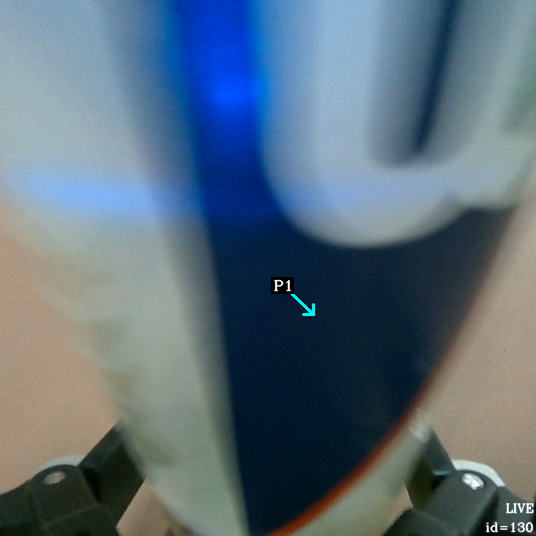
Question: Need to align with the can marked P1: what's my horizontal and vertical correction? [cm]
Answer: 1.3 cm to the right, 4.9 cm up.

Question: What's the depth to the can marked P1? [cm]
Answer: 14.7 cm.

